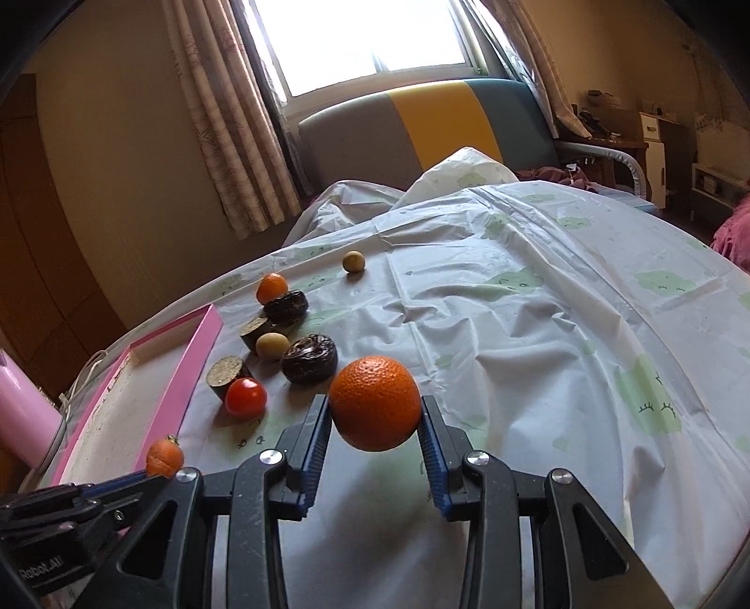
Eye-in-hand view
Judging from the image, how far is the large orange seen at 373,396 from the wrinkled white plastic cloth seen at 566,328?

It comes to 5.5 inches.

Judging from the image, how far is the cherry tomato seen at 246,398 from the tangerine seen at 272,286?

It comes to 6.5 inches.

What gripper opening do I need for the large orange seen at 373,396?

About 1.3 inches, judging by the image.

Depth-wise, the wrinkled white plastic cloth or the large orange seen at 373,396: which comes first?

It's the large orange.

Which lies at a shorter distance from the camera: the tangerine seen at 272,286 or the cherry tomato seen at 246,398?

The cherry tomato is nearer the lens.

